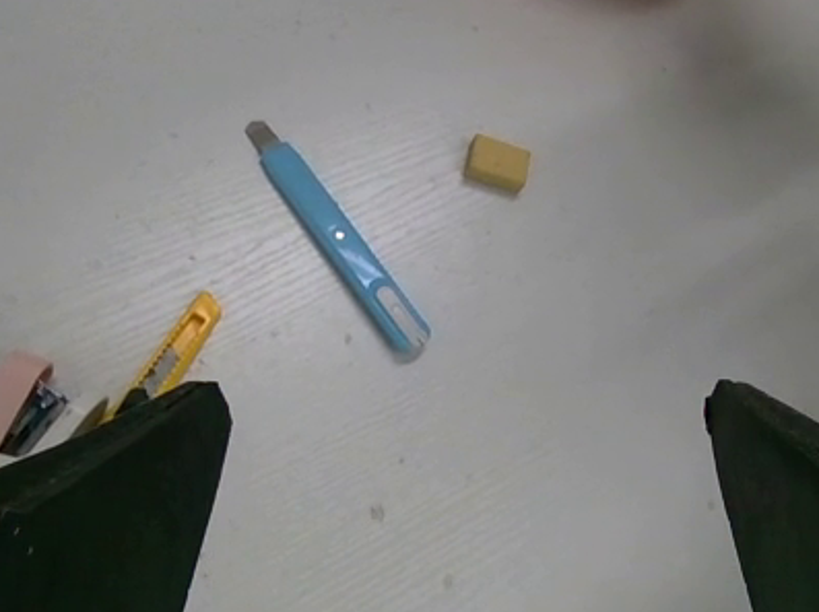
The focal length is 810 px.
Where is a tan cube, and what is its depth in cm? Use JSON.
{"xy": [494, 163], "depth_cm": 43.3}
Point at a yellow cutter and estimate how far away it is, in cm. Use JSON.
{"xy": [172, 345], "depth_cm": 36.0}
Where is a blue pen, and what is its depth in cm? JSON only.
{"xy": [337, 244], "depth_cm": 39.3}
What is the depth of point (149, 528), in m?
0.118
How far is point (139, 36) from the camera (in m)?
0.400
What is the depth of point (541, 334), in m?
0.425
